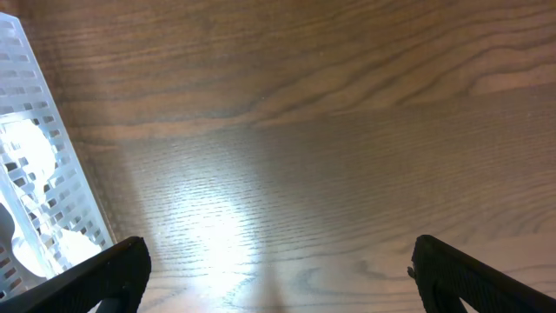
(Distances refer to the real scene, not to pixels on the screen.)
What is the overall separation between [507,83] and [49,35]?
1.450ft

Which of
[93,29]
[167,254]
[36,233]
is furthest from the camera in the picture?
[167,254]

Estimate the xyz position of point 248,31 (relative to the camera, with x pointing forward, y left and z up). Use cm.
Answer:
(25.9, 2.5, 11.4)

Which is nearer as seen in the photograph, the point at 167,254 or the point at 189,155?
the point at 189,155

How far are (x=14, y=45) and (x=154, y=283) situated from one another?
27.5cm

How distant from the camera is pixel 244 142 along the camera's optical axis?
289 mm

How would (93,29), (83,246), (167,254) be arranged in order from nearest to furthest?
(93,29)
(83,246)
(167,254)

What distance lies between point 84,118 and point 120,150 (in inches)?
1.75

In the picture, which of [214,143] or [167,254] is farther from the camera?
[167,254]

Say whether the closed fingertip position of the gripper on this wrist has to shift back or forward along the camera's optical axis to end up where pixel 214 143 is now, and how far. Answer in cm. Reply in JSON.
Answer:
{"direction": "forward", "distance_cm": 19.3}

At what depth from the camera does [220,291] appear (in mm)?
341

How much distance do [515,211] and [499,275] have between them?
350 millimetres

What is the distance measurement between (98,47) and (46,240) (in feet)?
0.577

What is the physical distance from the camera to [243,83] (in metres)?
0.272

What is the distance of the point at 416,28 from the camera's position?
0.264 meters

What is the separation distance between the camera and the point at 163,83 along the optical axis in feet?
0.883

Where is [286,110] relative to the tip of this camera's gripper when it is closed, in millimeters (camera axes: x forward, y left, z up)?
(187, -11, 79)

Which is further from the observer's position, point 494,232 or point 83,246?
point 494,232

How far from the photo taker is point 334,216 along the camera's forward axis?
319 millimetres

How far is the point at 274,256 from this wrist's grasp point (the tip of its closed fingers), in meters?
0.250

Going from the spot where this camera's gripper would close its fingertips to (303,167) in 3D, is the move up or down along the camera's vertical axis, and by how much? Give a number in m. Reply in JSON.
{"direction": "up", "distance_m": 0.022}

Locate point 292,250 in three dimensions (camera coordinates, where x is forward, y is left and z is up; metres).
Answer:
(0.329, -0.020, -0.111)

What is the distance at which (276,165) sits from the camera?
298 millimetres

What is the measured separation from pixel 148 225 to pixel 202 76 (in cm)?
17.5

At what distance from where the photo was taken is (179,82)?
10.61 inches

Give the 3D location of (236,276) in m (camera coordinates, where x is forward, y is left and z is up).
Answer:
(0.336, 0.046, -0.144)

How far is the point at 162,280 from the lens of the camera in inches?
13.11
